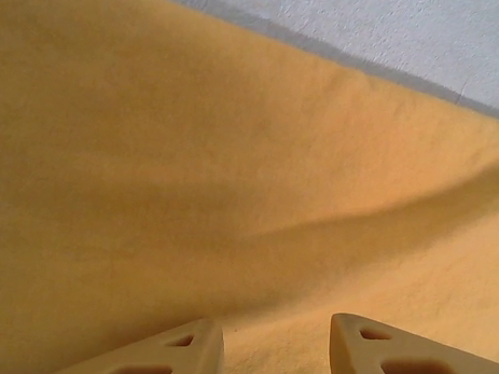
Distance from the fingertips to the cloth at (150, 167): 0.048 metres.
